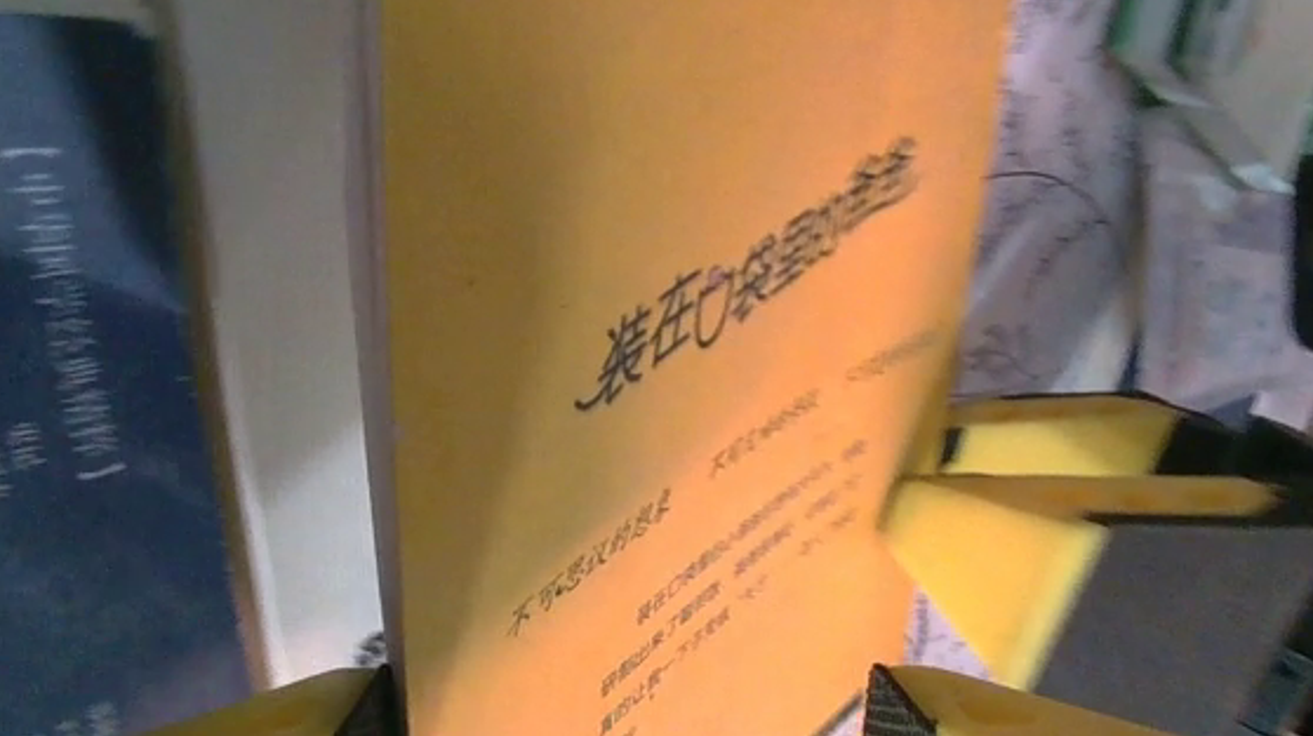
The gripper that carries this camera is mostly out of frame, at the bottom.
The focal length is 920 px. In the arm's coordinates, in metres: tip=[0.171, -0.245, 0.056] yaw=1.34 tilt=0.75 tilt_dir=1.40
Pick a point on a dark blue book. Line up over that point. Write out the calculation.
Dark blue book: at (1, 398)
Where the gripper would land: (532, 629)
Gap right in the picture ≈ -0.040 m
Gap up in the picture ≈ 0.034 m
Picture right, in the arm's axes = (cos(yaw), sin(yaw)) = (cos(1.34), sin(1.34)) = (0.229, 0.973)
Picture up, in the arm's axes = (-sin(yaw), cos(yaw)) = (-0.973, 0.229)
Move = gap right * picture right + gap up * picture up = -0.040 * (0.229, 0.973) + 0.034 * (-0.973, 0.229) = (-0.042, -0.031) m
Goal = tip + move = (0.171, -0.245) + (-0.042, -0.031) = (0.129, -0.276) m
Length of the move = sqrt((-0.042)^2 + (-0.031)^2) = 0.052 m
Lined up before the move (within 0.02 m)? 0.052 >= 0.02, so no
